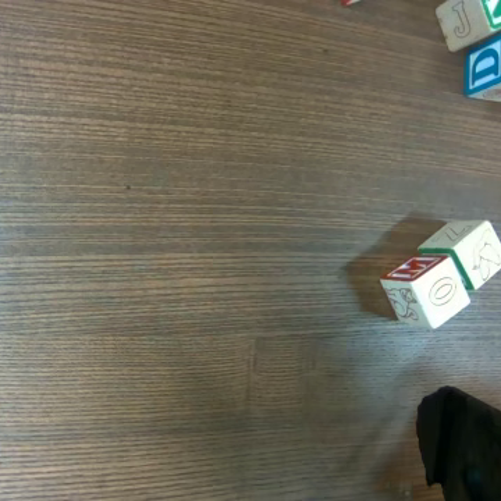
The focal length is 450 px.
The lateral offset of the top cube at (473, 22) from the gripper fingertips is 152 mm to the right.
Relative to where the jaws point in the wrist view, the top cube at (473, 22) is 77 mm up.
Along the gripper's pointing direction, the top cube at (473, 22) lies ahead of the fingertips by 224 mm.
